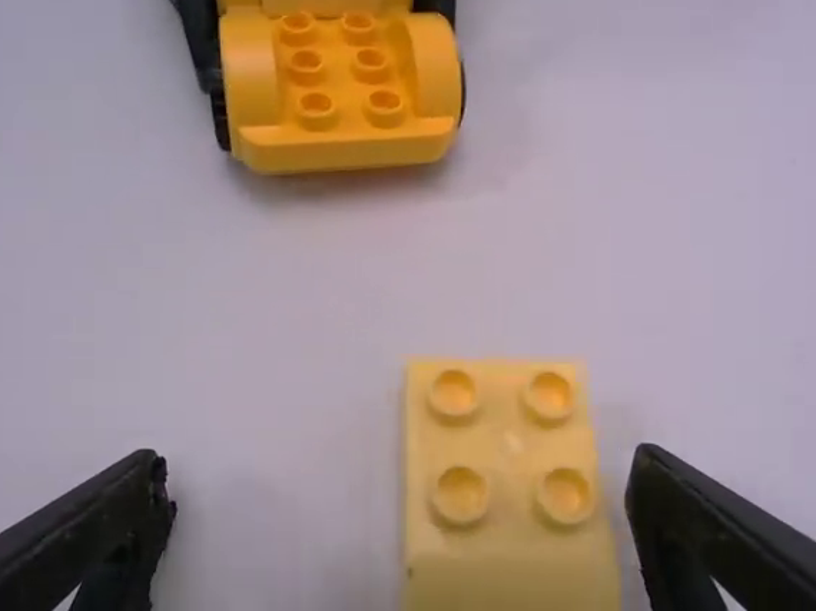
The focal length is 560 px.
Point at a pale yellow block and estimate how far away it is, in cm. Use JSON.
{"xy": [514, 484], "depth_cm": 9.0}
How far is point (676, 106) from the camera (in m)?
0.18
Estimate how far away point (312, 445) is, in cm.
11.1
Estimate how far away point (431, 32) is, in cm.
13.9
